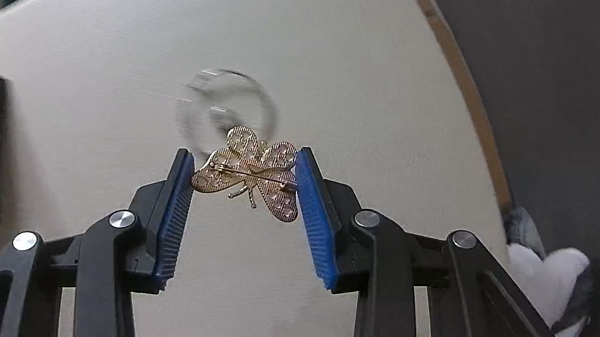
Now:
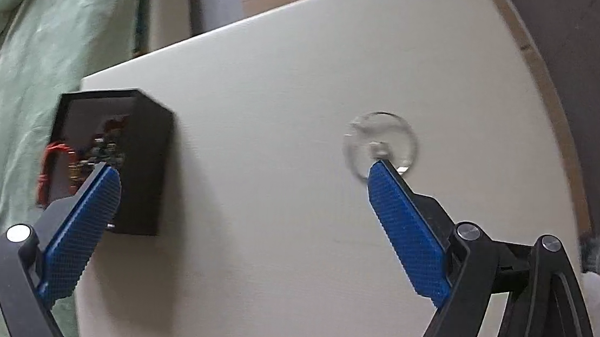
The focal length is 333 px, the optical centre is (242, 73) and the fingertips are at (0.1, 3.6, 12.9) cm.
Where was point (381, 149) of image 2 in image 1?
[226, 117]
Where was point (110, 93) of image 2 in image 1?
out of view
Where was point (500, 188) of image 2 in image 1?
[388, 163]
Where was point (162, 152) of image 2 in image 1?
out of view
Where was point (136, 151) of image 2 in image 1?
out of view
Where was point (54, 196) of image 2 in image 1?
out of view
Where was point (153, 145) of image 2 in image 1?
out of view
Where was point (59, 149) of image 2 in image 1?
out of view
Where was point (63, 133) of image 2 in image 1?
out of view
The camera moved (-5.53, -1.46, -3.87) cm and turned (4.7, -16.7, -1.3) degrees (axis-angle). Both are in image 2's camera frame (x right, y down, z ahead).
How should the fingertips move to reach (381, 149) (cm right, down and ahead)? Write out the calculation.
Match in image 1: (226, 117)
Lens distortion: too large to triangulate
Depth ≈ 22.1 cm
Right of the camera ≈ 10.0 cm
Down from the camera ≈ 5.5 cm
Offset = (right, down, depth) - fingertips = (10.0, 5.5, 22.1) - (0.1, 3.6, 12.9) = (9.9, 1.9, 9.2) cm
Between the fingers? no
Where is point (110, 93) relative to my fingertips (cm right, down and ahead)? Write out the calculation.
Match in image 1: out of view, so can't triangulate
Depth ≈ 27.2 cm
Right of the camera ≈ -11.4 cm
Down from the camera ≈ 1.7 cm
Offset = (right, down, depth) - fingertips = (-11.4, 1.7, 27.2) - (0.1, 3.6, 12.9) = (-11.5, -1.9, 14.3) cm
Between the fingers? no
